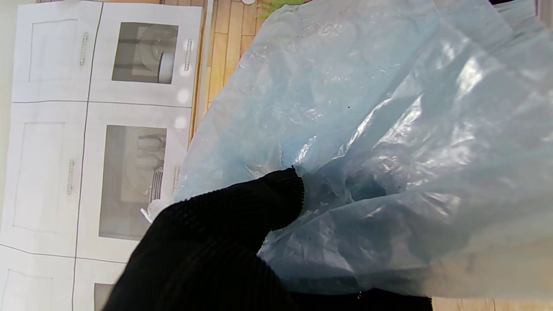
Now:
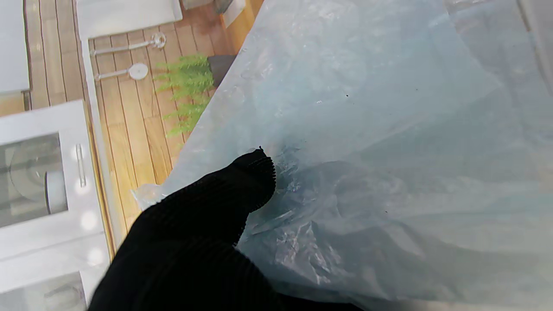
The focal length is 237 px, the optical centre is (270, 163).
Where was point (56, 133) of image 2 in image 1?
[177, 26]
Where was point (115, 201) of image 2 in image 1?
[205, 88]
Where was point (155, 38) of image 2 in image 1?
out of view
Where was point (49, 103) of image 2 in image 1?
[177, 3]
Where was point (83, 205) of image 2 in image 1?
[182, 84]
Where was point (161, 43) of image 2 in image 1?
out of view
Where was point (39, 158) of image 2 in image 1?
[161, 40]
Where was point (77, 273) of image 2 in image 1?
[165, 129]
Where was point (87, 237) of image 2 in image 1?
[178, 107]
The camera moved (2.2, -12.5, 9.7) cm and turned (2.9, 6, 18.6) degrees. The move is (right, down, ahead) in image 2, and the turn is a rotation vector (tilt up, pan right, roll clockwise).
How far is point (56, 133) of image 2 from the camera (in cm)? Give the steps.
In image 1: (177, 26)
Lens distortion: small
Corrected for the turn = (177, 26) rotated by (-2.9, -6, -18.6) degrees = (111, 76)
Parallax in y = 76 - 133 = -57 px
Pixels from centre = 76 - 163 = -87 px
Depth = (focal length * move down - pixels from centre * move ahead) / parallax = (237 * (-12.5) - (-87) * 9.7) / (-57) = (-2962.5 - (-843.9)) / (-57) = -2118.6 / (-57) = 37.2 cm
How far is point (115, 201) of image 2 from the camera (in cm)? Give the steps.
In image 1: (205, 88)
Lens distortion: small
Corrected for the turn = (205, 88) rotated by (-2.9, -6, -18.6) degrees = (159, 127)
Parallax in y = 127 - 201 = -74 px
Pixels from centre = 127 - 163 = -36 px
Depth = (focal length * move down - pixels from centre * move ahead) / parallax = (237 * (-12.5) - (-36) * 9.7) / (-74) = (-2962.5 - (-349.2)) / (-74) = -2613.3 / (-74) = 35.3 cm
